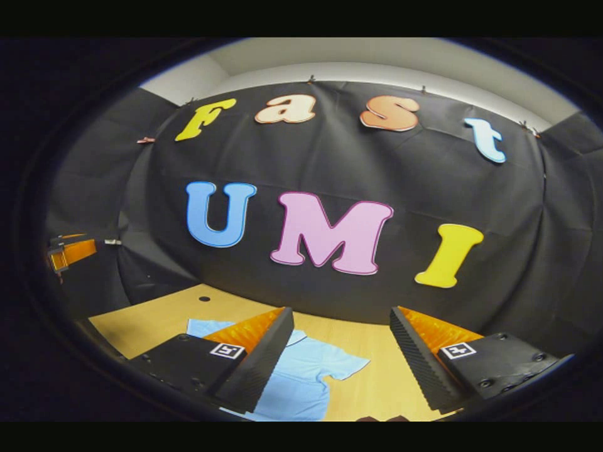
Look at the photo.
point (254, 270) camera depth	72 cm
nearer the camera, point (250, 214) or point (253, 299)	Point (250, 214)
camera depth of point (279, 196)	62 cm
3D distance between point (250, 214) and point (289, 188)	17 cm
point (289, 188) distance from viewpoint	60 cm
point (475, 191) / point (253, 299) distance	102 cm
